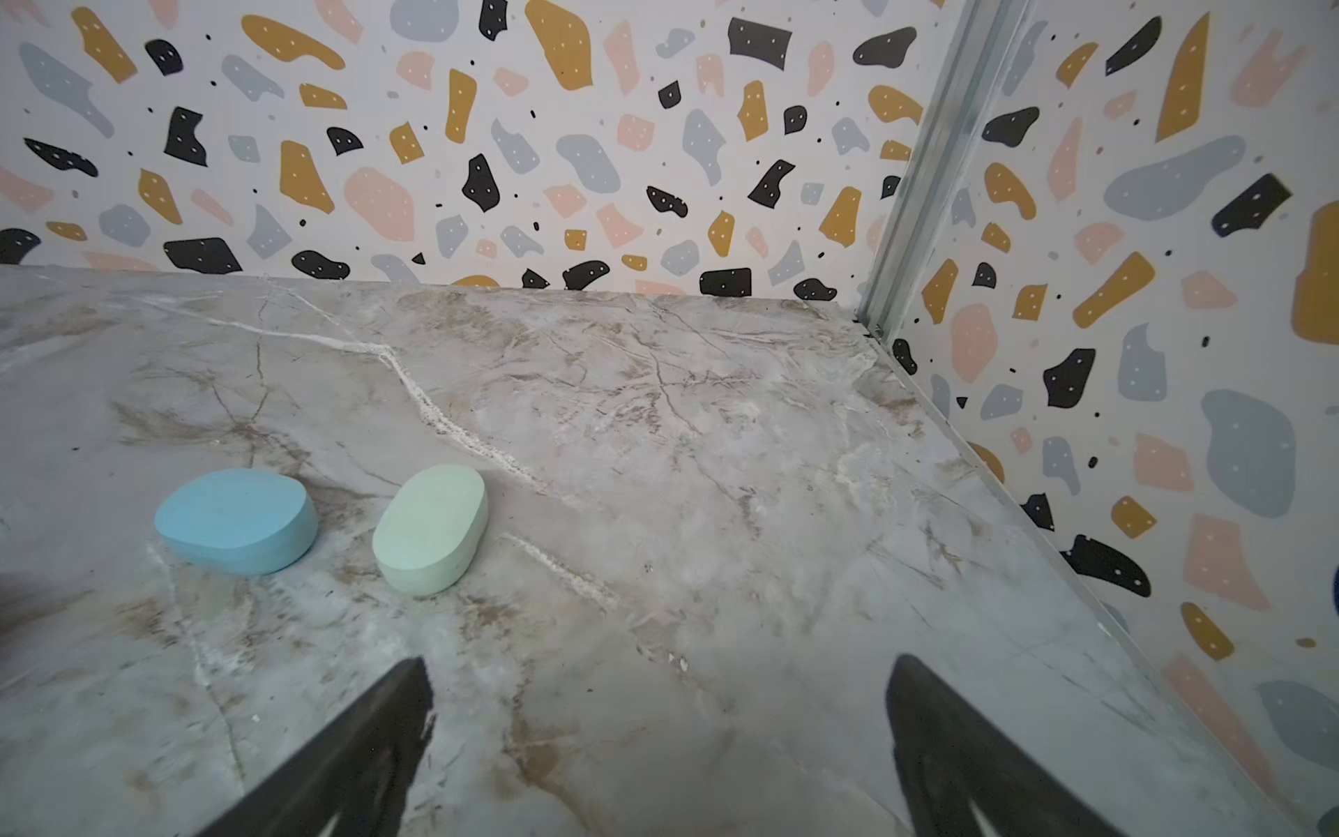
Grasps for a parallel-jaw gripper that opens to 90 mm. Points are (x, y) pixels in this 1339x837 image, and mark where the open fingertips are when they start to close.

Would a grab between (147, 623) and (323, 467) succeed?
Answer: Yes

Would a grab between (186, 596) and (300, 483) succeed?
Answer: Yes

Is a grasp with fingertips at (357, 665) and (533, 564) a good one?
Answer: No

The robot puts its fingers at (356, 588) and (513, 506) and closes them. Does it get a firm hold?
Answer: Yes

